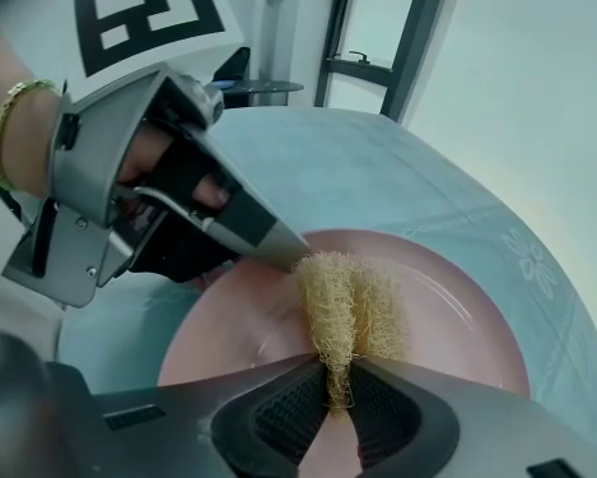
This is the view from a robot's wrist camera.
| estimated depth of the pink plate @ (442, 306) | 131 mm |
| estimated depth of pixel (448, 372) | 101 mm |
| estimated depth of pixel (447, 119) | 642 mm |
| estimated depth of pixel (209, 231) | 91 mm |
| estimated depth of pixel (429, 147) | 458 mm |
